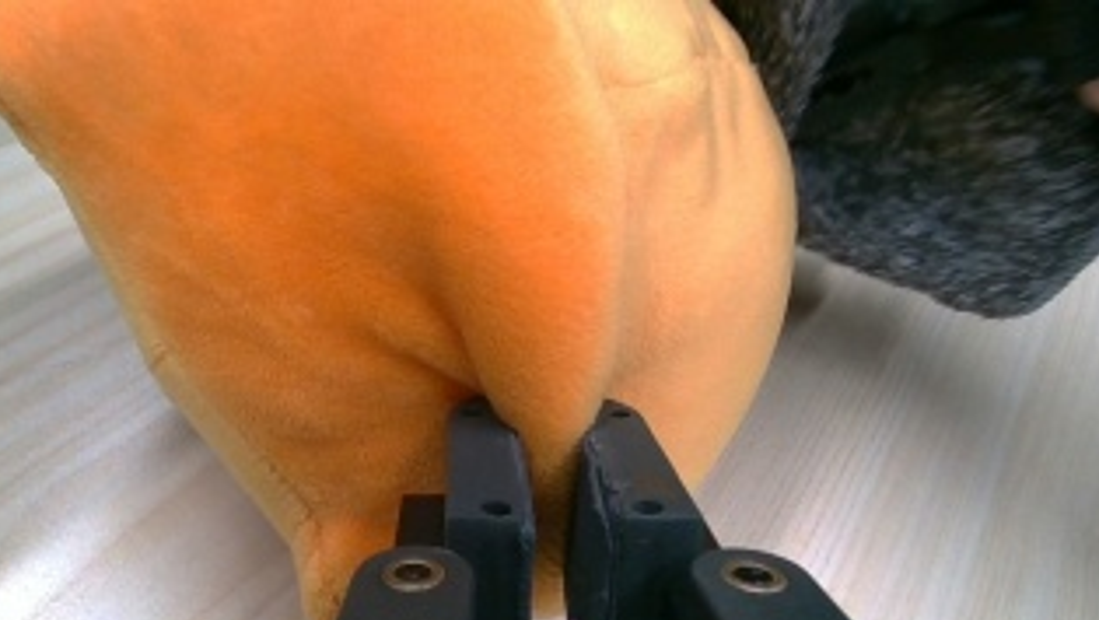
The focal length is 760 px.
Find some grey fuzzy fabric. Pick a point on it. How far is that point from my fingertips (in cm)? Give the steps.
Where the fingertips would meet: at (537, 470), depth ≈ 11.4 cm
Grey fuzzy fabric: at (974, 183), depth ≈ 16.2 cm
Ahead = object depth - fingertip depth = 16.2 - 11.4 = 4.8 cm
Right of the fingertips ≈ 9.8 cm
Down from the fingertips ≈ -5.8 cm
Total distance = √(ahead² + right² + down²) = √(4.8² + 9.8² + (-5.8)²) = 12.4 cm
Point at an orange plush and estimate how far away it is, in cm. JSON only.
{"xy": [428, 201], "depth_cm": 9.3}
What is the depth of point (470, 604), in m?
0.068
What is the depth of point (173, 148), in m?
0.088
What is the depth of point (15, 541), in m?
0.139
